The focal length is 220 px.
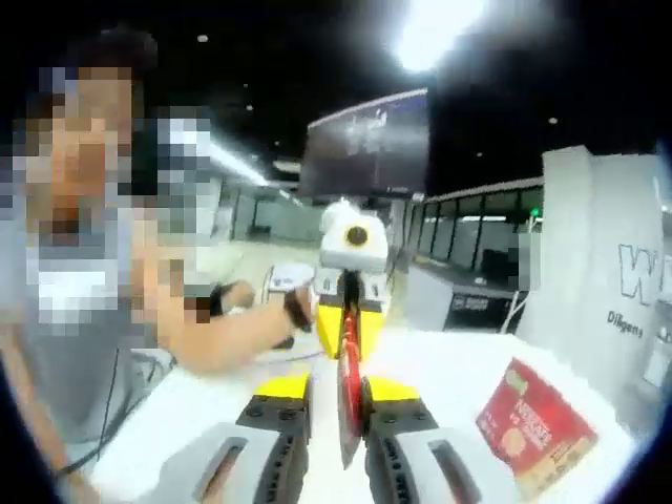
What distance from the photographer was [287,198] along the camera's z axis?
4.53 m

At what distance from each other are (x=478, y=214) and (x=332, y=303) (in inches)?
178.55

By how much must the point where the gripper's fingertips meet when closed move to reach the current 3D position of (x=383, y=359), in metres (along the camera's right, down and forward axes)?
(0.111, 0.175, 0.419)

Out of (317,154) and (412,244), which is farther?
(412,244)

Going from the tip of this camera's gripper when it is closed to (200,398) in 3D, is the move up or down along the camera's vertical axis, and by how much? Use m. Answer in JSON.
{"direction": "down", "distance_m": 0.169}

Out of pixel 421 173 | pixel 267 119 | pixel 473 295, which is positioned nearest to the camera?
pixel 421 173

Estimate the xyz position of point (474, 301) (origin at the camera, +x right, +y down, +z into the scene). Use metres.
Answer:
(1.403, 0.305, 1.963)

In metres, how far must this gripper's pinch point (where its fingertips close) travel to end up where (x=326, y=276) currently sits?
0.13

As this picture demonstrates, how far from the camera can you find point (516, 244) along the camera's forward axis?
2.66 meters

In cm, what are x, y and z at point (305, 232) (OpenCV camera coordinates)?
(-69.5, -85.4, 472.7)

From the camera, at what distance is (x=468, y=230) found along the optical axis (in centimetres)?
389.6

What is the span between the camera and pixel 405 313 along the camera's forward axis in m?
2.88

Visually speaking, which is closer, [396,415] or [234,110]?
[396,415]

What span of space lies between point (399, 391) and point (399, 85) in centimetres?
247.4

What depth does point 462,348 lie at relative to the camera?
0.65 metres

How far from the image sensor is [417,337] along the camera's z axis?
0.70 meters

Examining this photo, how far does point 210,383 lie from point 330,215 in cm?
37.4

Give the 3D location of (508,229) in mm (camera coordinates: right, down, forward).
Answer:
(2830, -707, 2826)

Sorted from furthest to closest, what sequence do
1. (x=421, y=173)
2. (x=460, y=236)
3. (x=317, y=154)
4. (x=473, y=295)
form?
1. (x=460, y=236)
2. (x=473, y=295)
3. (x=317, y=154)
4. (x=421, y=173)

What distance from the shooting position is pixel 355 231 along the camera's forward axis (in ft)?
0.78

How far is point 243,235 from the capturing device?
4.57 m

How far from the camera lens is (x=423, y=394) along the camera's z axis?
1.356 feet

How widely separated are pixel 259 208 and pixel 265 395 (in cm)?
493.6

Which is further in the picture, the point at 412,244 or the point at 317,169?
the point at 412,244

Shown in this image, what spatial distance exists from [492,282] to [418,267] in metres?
1.03

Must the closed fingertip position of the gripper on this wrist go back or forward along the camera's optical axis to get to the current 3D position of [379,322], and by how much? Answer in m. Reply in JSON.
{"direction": "forward", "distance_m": 0.061}

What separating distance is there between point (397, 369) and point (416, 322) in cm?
224.9
